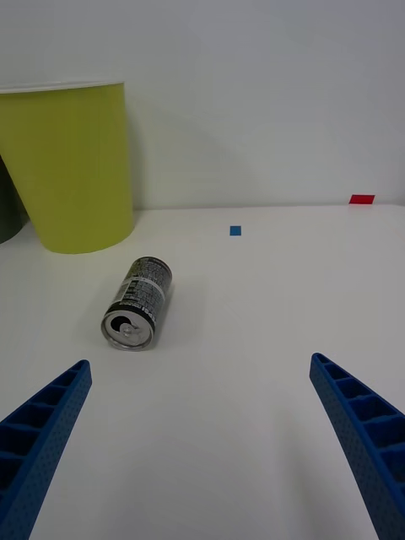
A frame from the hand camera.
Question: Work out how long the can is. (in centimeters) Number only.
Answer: 11.3

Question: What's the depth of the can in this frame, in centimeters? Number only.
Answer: 32.4

